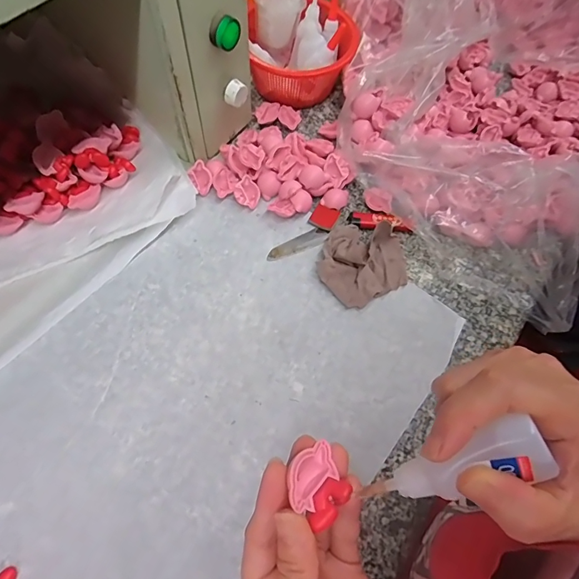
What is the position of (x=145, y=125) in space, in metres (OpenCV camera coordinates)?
(-0.165, -0.188, 0.475)

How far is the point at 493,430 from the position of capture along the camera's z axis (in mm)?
171

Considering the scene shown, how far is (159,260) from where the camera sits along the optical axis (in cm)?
44.4

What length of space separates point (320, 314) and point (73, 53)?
381 millimetres

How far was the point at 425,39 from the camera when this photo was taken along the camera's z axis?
1.644 ft

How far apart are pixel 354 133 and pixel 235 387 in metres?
0.33

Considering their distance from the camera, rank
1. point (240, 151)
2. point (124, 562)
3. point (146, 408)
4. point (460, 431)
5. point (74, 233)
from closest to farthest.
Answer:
point (460, 431)
point (124, 562)
point (146, 408)
point (74, 233)
point (240, 151)

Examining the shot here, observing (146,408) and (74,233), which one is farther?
(74,233)

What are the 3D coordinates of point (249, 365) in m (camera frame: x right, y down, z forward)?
(-0.038, 0.074, 0.399)

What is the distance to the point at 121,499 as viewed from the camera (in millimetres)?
344

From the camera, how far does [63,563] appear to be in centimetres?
32.2

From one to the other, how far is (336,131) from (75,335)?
37.1 cm

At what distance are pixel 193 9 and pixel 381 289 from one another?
11.95 inches

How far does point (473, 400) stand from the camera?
171 millimetres

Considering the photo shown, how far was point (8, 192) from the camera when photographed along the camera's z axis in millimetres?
408

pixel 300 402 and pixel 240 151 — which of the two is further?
pixel 240 151

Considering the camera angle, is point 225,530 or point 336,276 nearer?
point 225,530

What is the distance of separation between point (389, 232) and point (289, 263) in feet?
0.37

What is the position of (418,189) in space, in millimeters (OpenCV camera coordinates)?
(149, -115, 478)

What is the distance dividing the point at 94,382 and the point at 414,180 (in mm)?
397

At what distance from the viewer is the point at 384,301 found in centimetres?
43.9

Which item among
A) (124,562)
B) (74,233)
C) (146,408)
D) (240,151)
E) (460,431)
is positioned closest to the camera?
(460,431)

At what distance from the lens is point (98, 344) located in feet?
1.31
